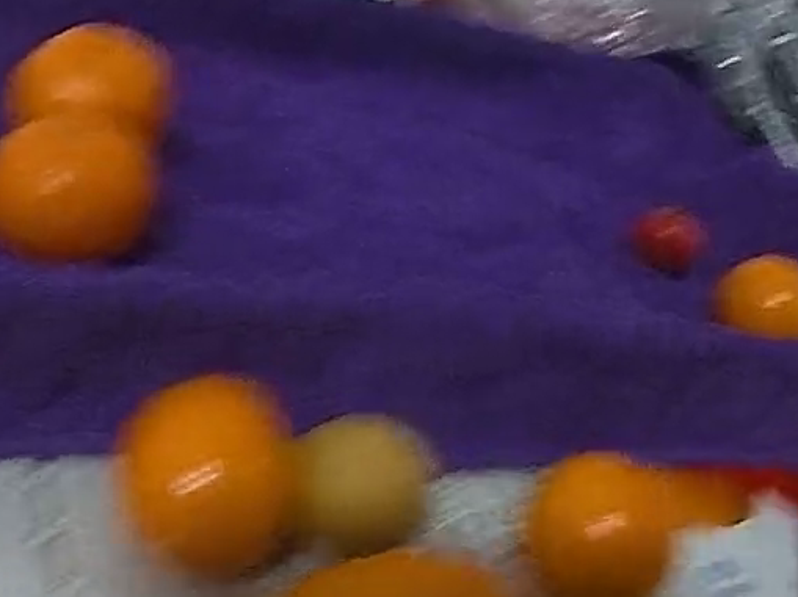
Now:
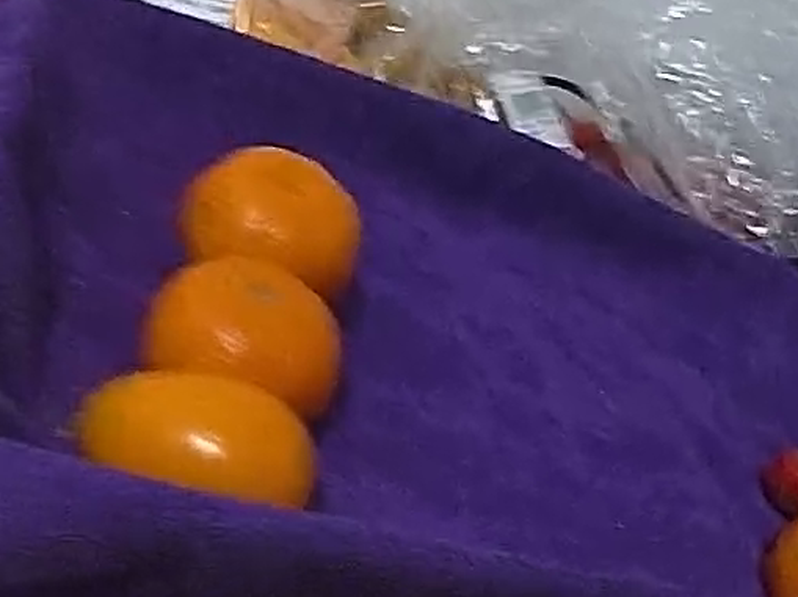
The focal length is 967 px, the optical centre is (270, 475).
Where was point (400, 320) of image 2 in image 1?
[241, 158]
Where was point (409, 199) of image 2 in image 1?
[247, 64]
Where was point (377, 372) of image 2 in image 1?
[222, 197]
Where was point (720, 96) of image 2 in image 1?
out of view
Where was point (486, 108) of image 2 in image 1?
out of view
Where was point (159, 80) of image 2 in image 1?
out of view
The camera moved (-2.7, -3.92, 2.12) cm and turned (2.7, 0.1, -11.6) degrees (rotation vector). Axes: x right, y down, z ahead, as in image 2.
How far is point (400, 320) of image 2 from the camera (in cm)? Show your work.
Same point in image 1: (241, 158)
Lens distortion: too large to triangulate
Depth ≈ 26.3 cm
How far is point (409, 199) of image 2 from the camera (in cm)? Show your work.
Same point in image 1: (247, 64)
Lens distortion: too large to triangulate
Depth ≈ 31.4 cm
